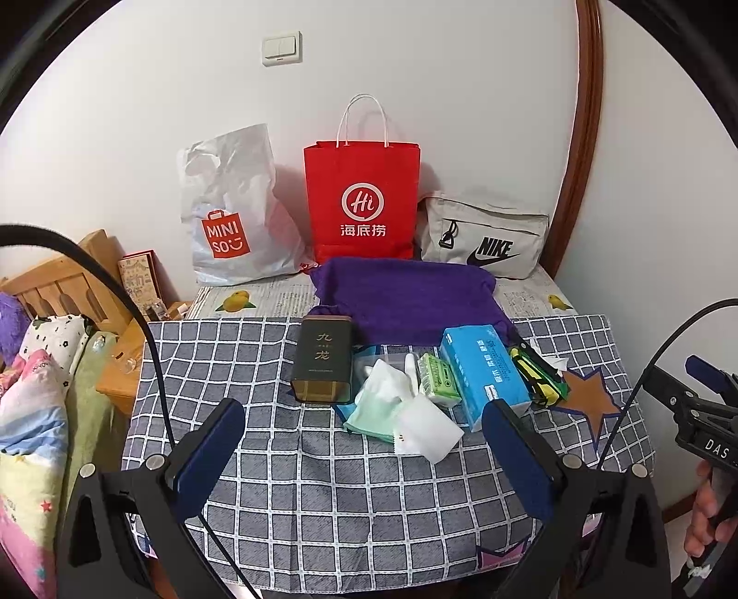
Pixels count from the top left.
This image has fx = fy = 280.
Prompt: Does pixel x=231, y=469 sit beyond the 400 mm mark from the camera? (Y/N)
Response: N.

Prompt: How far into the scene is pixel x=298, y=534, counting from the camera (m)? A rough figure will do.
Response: Depth: 0.25 m.

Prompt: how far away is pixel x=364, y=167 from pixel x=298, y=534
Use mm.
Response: 594 mm

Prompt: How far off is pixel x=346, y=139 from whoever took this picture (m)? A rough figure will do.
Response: It's about 0.56 m away.

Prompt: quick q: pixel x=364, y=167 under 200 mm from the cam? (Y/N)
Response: N.

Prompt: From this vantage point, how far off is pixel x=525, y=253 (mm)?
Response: Maybe 595 mm.

